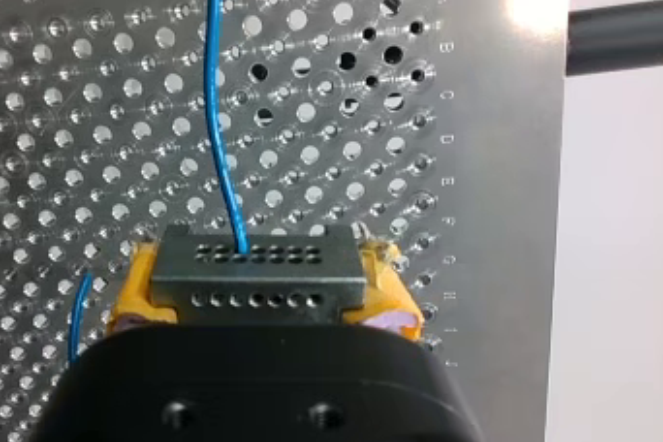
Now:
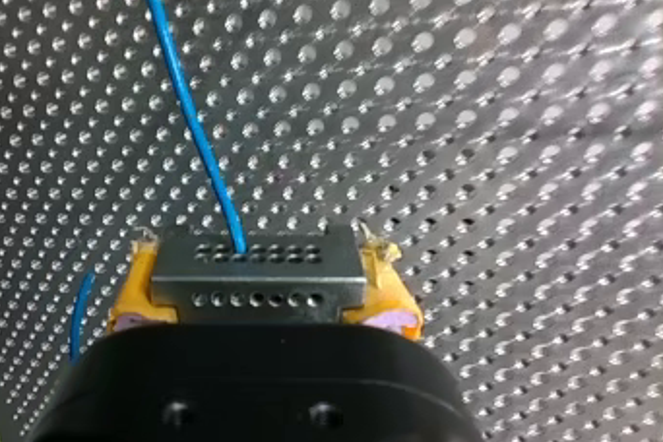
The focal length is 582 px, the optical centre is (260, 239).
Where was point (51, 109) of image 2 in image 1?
out of view
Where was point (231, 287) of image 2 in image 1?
moved
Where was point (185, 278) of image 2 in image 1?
moved
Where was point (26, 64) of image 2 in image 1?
out of view
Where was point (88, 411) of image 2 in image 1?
on the gripper
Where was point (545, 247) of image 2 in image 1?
out of view
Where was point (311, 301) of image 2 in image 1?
moved
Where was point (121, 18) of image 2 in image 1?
out of view
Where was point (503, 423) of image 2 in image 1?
out of view
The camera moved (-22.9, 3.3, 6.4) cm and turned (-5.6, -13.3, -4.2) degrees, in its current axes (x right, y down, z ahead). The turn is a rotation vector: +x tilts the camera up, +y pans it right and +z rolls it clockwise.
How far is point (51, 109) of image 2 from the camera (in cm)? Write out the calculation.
Same point in image 1: out of view, so can't triangulate
Depth by eye ≈ 39.3 cm
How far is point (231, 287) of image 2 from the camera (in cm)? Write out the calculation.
Same point in image 1: it moved, so can't triangulate
Depth by eye ≈ 11.5 cm
